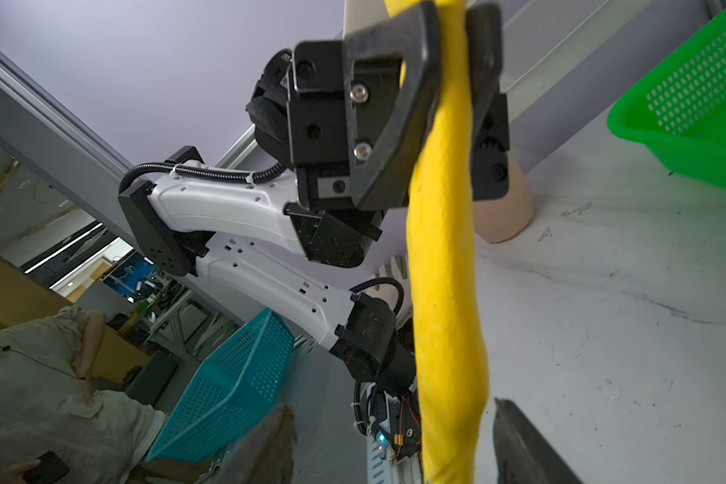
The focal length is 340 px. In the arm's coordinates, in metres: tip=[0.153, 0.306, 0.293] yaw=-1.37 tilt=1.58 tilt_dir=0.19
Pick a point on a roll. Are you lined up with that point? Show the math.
Roll: at (444, 274)
Where the gripper would land if lowered straight down: (445, 470)
Error right in the picture ≈ 0.035 m
Error up in the picture ≈ 0.012 m
Picture right, in the arm's axes = (cos(yaw), sin(yaw)) = (cos(-1.37), sin(-1.37)) = (0.199, -0.980)
Picture up, in the arm's axes = (-sin(yaw), cos(yaw)) = (0.980, 0.199)
Move = error right × picture right + error up × picture up = 0.035 × (0.199, -0.980) + 0.012 × (0.980, 0.199) = (0.019, -0.032) m
New position = tip + move = (0.153, 0.306) + (0.019, -0.032) = (0.172, 0.274) m
Length of the move = √(0.019² + (-0.032)²) = 0.037 m
Lined up (within 0.02 m)? 0.037 ≥ 0.02, so no
